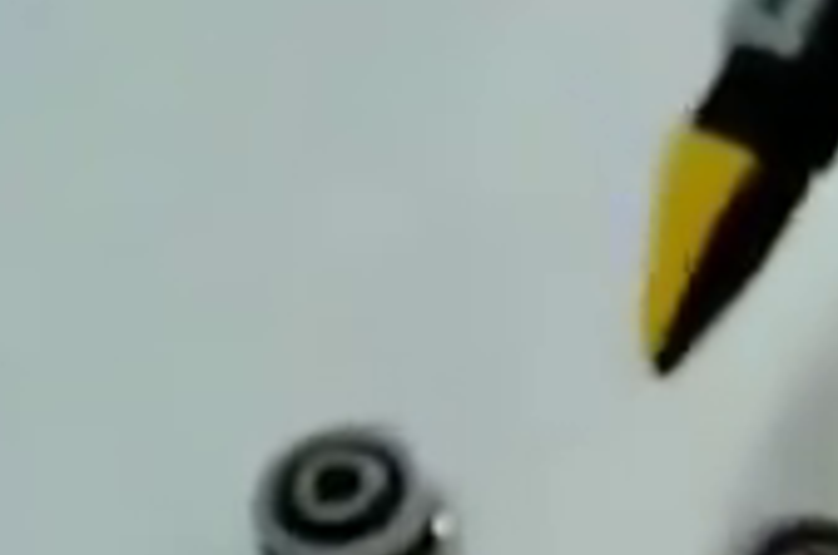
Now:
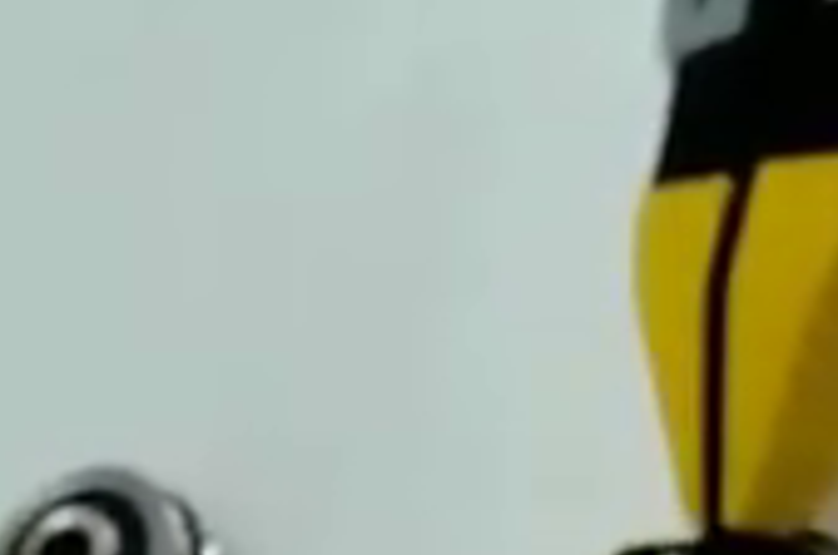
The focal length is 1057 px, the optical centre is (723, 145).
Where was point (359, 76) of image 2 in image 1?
[539, 173]
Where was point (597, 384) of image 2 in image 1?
[729, 418]
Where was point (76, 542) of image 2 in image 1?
[348, 475]
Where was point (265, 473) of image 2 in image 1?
[476, 450]
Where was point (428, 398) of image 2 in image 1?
[605, 413]
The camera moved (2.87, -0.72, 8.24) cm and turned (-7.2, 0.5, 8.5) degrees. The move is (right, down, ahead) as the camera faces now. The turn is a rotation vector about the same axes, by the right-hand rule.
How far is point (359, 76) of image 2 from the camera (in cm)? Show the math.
Match in image 1: (539, 173)
Lens distortion: too large to triangulate
Estimated depth ≈ 25.9 cm
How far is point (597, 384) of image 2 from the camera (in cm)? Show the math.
Match in image 1: (729, 418)
Lens distortion: small
With the camera's turn undone = (729, 418) rotated by (7.2, -0.5, -8.5) degrees = (749, 277)
Shift in x = 749 - 597 = 152 px
Pixels from centre = 749 - 723 = 26 px
Depth = (focal length × move right - pixels from centre × move ahead) / shift = (1057 × 2.87 - 26 × 8.24) / 152 = (3033.59 - 214.24) / 152 = 2819.35 / 152 = 18.5 cm
